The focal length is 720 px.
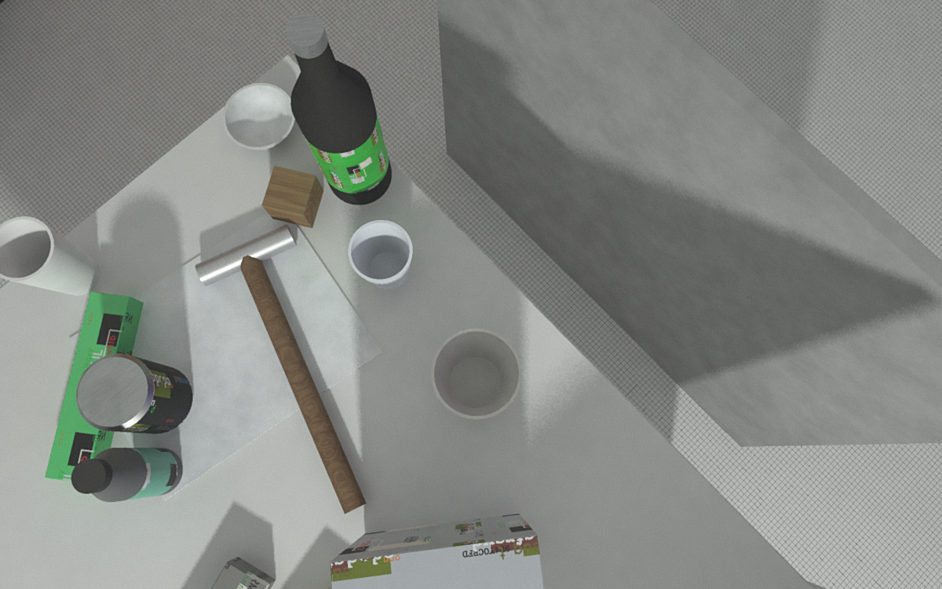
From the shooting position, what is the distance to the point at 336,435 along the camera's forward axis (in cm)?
77.4

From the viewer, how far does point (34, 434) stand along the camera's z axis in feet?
2.587

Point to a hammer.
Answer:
(287,350)

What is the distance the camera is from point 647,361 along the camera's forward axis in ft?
5.044

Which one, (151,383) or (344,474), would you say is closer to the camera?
(151,383)

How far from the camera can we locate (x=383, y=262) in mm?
828

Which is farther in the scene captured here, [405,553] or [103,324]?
[103,324]

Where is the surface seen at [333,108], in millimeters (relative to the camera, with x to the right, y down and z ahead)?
(-122, -164, 639)

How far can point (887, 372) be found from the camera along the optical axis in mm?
847

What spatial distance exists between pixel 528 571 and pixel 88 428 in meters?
0.487

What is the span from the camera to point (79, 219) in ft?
5.235

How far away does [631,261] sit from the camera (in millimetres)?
1224

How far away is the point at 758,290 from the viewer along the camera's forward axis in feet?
3.113

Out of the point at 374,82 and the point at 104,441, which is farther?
the point at 374,82

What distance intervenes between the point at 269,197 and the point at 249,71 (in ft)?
3.322

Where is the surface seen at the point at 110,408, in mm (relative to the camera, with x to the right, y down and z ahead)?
(-341, 108, 684)

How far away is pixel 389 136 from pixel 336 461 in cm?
103.4

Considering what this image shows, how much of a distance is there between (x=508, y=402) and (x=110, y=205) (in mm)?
523
